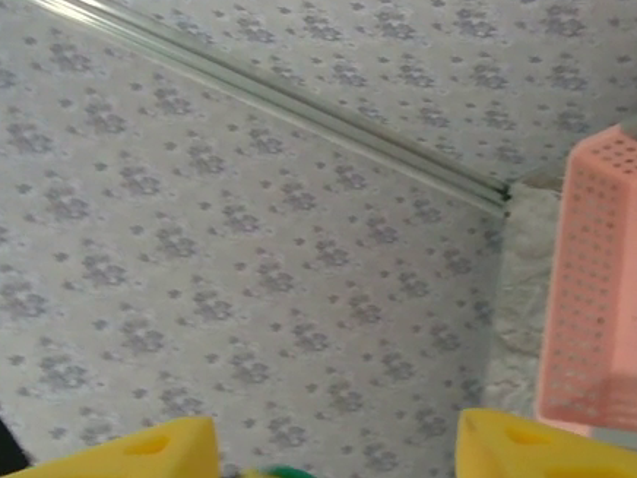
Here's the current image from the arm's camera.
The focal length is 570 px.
The range from the camera to the spot at pixel (138, 63) is 72.4 centimeters.
The distance from the spot at pixel (380, 217) to the spot at pixel (519, 429) is 73.0 centimeters.
distance from the spot at pixel (345, 477) to the spot at pixel (138, 63) is roughly 57.7 centimeters
